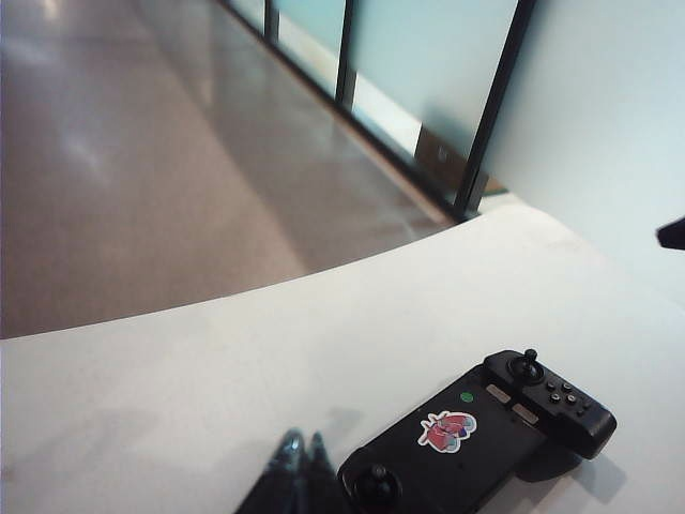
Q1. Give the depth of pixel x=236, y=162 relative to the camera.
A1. ~190 cm

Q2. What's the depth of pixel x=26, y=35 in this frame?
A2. ~246 cm

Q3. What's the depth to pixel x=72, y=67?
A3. ~228 cm

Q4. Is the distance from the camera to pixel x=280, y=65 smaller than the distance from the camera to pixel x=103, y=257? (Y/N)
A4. N

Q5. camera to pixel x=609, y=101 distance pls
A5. ~122 cm

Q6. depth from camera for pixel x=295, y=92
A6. ~248 cm

